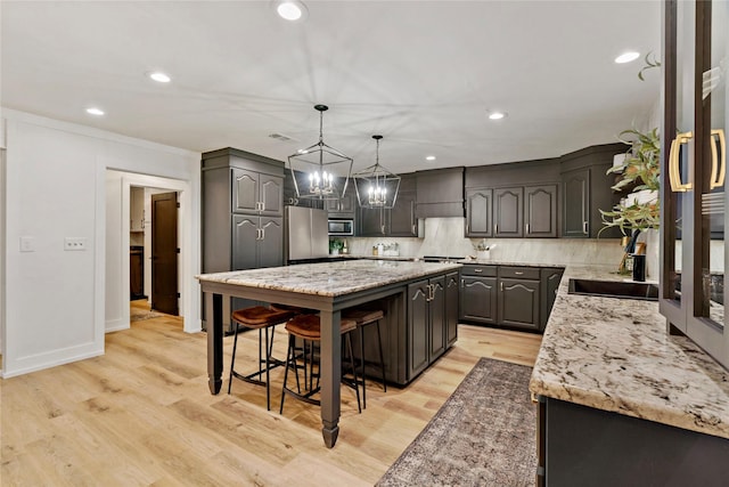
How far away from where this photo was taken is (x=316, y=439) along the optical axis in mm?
2096

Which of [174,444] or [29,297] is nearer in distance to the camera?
[174,444]

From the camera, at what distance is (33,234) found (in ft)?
10.4

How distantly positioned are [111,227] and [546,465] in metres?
5.56

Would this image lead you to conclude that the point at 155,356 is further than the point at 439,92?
Yes

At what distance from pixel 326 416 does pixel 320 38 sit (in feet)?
7.14

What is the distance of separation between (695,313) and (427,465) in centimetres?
156

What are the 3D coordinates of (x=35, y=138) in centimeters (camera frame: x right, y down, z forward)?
(-307, -98, 317)

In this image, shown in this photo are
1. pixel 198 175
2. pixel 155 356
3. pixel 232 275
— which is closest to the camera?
pixel 232 275

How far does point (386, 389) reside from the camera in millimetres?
2773

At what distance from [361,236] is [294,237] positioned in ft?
5.20

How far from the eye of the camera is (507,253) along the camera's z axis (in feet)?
17.2

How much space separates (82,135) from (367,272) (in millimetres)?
3222

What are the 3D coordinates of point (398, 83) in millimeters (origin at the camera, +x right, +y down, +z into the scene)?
(242, -1146, 2439)

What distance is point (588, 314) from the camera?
1.37 metres

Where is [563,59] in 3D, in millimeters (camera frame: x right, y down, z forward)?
(1231, -1136, 2102)

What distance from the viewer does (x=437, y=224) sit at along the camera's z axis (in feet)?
19.1

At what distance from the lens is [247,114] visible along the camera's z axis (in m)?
3.07

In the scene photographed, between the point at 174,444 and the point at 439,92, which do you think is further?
the point at 439,92

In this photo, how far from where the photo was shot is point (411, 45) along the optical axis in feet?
6.42

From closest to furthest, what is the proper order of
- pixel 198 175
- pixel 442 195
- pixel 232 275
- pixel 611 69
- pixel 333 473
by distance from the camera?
pixel 333 473 < pixel 611 69 < pixel 232 275 < pixel 198 175 < pixel 442 195

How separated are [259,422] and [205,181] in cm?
335

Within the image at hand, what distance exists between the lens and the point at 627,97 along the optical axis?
2635 mm
